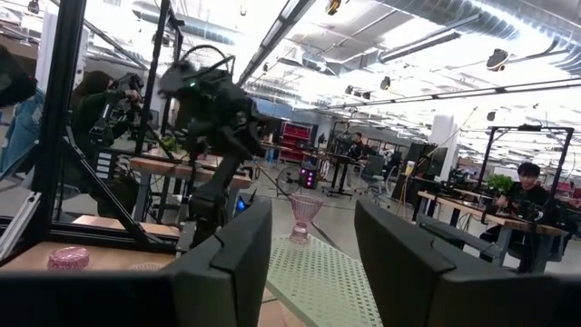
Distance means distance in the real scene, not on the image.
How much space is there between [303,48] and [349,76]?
1.057 meters

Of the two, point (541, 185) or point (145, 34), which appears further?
point (145, 34)

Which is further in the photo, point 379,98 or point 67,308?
point 379,98

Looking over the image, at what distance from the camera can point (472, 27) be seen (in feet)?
9.467

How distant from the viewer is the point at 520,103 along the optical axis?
15.720 ft

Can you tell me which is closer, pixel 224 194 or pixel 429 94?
pixel 224 194

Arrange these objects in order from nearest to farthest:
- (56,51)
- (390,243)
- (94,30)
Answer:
(390,243) → (56,51) → (94,30)

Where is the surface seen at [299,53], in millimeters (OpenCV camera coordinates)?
(187, -2109, 5700)

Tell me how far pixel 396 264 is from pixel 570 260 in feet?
14.589

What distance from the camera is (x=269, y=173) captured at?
5633 millimetres

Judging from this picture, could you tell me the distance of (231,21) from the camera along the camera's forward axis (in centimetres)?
483.7

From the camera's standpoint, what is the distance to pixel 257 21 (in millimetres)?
4780

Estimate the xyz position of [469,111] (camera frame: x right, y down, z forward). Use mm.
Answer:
(3181, -894, 5156)

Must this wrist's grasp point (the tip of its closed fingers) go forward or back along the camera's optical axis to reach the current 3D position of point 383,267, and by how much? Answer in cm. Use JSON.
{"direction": "back", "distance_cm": 2.7}

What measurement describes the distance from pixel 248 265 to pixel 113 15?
600.7 centimetres

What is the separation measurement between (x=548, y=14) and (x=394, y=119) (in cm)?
312.8

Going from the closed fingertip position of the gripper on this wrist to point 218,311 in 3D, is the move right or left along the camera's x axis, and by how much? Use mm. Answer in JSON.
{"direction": "left", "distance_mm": 23}

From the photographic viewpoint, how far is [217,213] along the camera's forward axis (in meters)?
0.732

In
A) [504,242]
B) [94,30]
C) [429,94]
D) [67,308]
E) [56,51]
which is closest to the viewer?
[67,308]

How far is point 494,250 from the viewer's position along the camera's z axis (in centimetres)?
291.1

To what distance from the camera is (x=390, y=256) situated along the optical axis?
0.077 metres

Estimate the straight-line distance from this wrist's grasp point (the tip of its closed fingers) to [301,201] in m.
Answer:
0.456

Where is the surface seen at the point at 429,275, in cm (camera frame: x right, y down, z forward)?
(2.9, 2.4, 6.1)

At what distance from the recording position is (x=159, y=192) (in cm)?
308.7

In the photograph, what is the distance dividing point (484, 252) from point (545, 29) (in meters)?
2.235

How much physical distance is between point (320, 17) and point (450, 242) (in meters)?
3.542

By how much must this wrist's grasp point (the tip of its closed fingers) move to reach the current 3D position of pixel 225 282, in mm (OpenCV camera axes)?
(-23, 4, -54)
